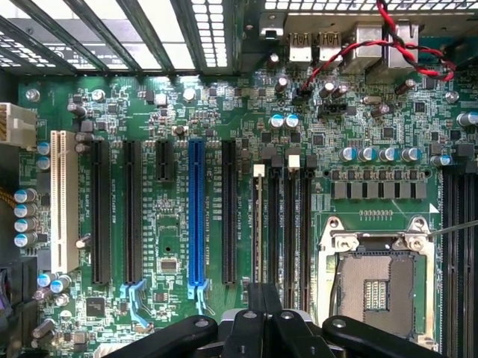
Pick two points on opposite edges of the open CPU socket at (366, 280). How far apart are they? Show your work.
Actual size ≈ 7.8 cm
Edge pixels: (317, 280), (434, 282)
Size in the image = √((434 − 317)² + (282 − 280)²) = 117 px
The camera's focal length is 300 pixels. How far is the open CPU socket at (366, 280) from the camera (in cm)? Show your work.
Depth = focal length × actual size / size in the image = 300 × 7.8 / 117 = 20.0 cm
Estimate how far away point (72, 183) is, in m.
0.180
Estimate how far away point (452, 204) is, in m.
0.187
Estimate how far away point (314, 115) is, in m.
0.190
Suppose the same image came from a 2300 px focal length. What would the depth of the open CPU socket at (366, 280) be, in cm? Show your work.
Depth = focal length × actual size / size in the image = 2300 × 7.8 / 117 = 153.3 cm
